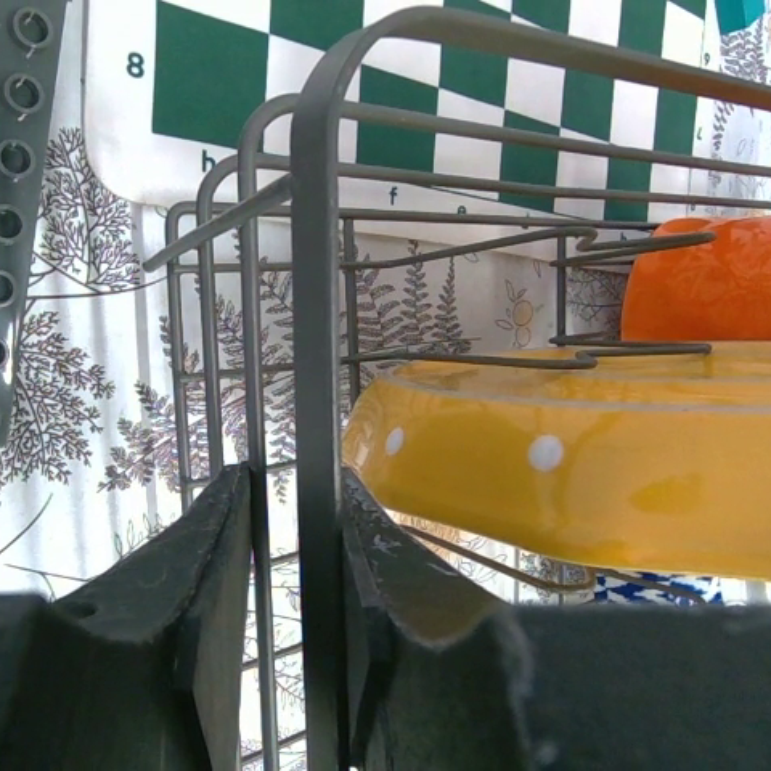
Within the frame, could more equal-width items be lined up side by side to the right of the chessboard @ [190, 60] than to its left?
Yes.
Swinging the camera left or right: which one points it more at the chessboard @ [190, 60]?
Left.
